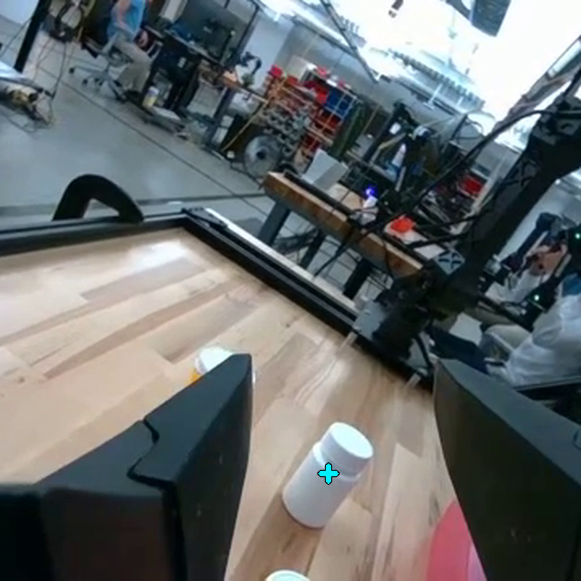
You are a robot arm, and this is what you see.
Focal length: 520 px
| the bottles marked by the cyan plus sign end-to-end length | 3.2 in. |
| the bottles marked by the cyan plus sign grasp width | 1.6 in. |
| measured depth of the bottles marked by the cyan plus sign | 14.4 in. |
